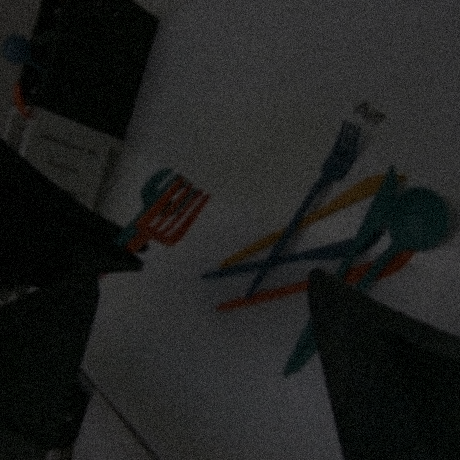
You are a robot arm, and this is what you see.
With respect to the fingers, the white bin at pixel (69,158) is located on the left.
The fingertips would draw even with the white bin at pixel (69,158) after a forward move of 31.7cm.
